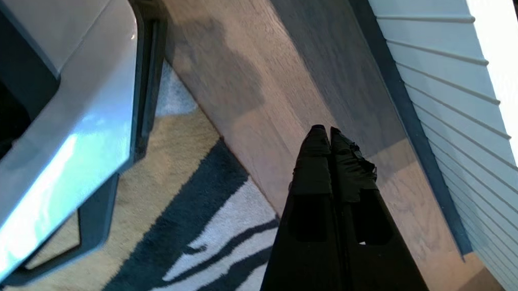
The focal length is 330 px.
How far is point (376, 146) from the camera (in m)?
0.608
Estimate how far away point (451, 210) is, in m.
0.365
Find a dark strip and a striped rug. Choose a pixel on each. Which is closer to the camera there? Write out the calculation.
Dark strip: pixel (219, 178), depth ~ 60.5 cm
Striped rug: pixel (174, 273), depth ~ 68.2 cm
Compare the depths: 60.5 < 68.2
Closer: dark strip
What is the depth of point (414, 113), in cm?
31.2
